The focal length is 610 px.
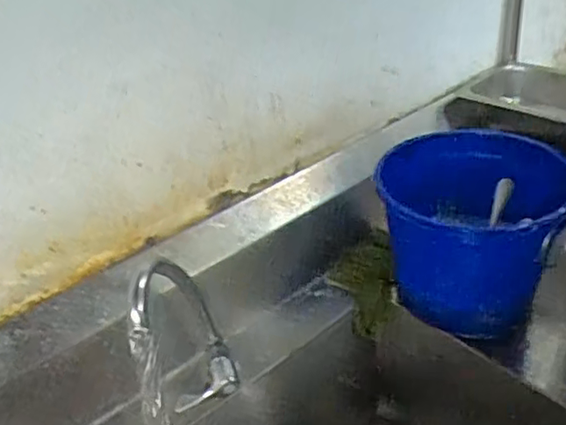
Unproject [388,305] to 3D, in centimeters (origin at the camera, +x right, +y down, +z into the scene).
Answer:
(13.2, 11.6, 75.7)

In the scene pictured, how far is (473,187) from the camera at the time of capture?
0.755m

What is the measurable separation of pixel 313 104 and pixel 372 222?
0.185m

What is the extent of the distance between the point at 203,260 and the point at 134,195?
4.47 inches

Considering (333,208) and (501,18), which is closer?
(333,208)

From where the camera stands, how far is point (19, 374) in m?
0.584

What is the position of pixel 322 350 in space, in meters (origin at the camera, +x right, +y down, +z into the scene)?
(0.050, 0.175, 0.771)

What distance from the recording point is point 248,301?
725mm

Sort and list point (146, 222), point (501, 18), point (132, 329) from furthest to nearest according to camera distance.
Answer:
point (501, 18)
point (146, 222)
point (132, 329)

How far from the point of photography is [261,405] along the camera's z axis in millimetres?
842

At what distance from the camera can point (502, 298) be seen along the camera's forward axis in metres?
0.680

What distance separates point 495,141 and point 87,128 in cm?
45.9

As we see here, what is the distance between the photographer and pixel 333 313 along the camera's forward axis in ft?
2.542

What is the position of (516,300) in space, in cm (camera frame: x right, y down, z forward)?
(26.4, 10.0, 68.1)

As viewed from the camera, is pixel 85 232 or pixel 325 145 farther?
pixel 325 145

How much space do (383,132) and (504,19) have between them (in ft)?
1.089

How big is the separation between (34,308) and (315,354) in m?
0.347

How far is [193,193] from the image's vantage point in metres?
0.687

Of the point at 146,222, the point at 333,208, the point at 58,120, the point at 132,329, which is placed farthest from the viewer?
the point at 333,208

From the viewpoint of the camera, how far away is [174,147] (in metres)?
0.648

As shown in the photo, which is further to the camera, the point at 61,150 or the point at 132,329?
the point at 61,150

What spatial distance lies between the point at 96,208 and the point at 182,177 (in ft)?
0.335

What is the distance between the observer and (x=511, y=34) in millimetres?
1059
